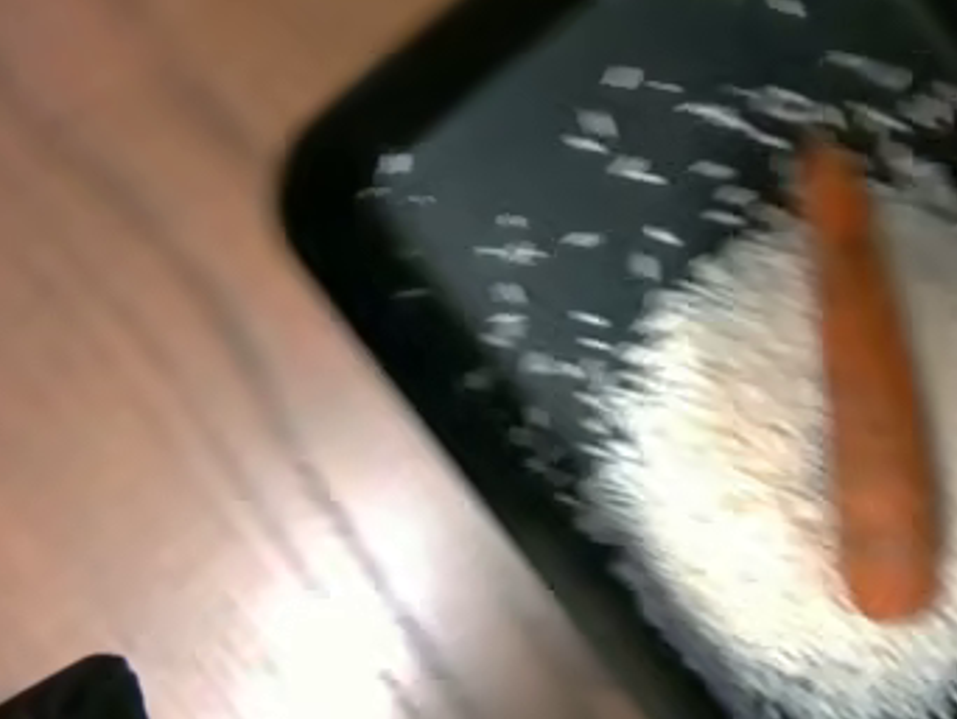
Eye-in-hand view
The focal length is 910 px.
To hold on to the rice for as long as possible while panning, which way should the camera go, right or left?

right

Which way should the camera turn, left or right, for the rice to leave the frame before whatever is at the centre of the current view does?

left

